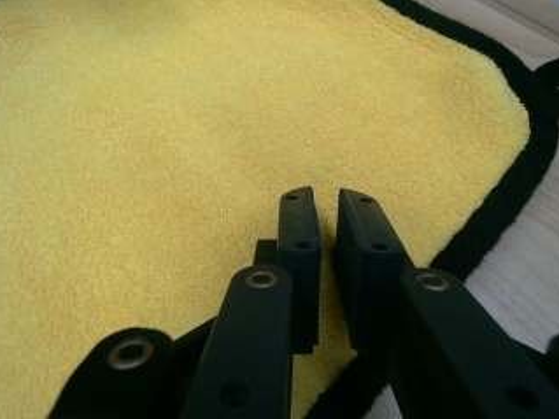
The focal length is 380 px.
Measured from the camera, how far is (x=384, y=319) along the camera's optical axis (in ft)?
0.241

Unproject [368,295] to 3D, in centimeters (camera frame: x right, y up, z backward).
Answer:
(1.7, -1.7, -7.3)

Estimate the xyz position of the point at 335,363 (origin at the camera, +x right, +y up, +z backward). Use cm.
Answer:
(1.2, -3.4, -8.3)

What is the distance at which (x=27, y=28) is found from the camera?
0.150 m

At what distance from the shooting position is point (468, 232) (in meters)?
0.096

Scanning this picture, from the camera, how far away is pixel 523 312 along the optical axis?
10.3 centimetres

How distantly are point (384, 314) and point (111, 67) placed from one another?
12.8 centimetres

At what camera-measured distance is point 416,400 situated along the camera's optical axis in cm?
6.0

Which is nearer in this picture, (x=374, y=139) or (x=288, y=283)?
(x=288, y=283)

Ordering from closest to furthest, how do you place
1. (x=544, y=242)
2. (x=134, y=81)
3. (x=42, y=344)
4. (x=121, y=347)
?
(x=121, y=347) < (x=42, y=344) < (x=544, y=242) < (x=134, y=81)

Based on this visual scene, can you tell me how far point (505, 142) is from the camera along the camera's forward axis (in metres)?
0.105

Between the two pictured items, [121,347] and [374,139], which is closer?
[121,347]

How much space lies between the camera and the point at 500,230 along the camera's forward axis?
0.102 m

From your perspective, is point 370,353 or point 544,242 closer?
point 370,353

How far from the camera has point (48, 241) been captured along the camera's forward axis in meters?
0.101

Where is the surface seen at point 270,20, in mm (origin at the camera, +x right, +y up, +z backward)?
(-3, 80, -160)

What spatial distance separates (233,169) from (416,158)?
2.07 inches

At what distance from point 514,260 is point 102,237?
0.385 ft

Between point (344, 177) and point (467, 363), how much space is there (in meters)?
0.065

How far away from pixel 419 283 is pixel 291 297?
2.2cm

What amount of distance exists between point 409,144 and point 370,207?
0.037 meters

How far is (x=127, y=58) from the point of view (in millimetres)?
143

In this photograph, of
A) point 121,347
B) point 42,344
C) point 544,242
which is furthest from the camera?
point 544,242
